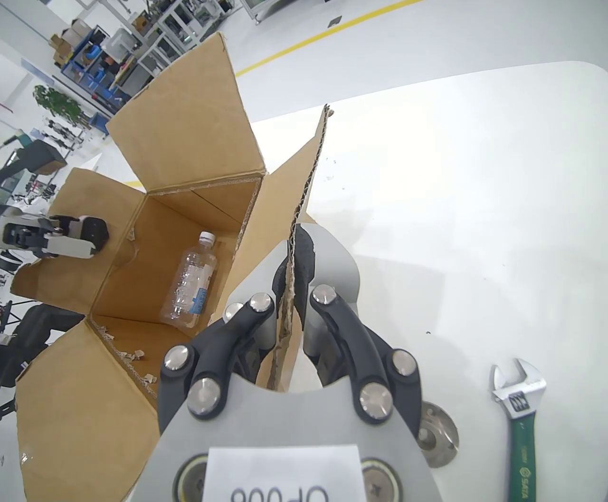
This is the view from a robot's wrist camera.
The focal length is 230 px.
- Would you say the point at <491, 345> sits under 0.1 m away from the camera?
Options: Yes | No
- No
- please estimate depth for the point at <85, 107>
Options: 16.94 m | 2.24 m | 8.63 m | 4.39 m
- 4.39 m
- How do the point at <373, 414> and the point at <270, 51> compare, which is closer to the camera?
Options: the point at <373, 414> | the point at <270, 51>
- the point at <373, 414>
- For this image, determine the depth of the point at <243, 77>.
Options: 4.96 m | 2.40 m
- 2.40 m
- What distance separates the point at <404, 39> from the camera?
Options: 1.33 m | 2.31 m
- 1.33 m
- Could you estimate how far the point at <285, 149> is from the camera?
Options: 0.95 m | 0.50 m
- 0.50 m
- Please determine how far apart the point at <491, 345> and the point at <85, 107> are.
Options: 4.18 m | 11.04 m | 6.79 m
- 6.79 m
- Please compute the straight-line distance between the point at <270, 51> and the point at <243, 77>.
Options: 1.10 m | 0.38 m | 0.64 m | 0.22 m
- 0.38 m
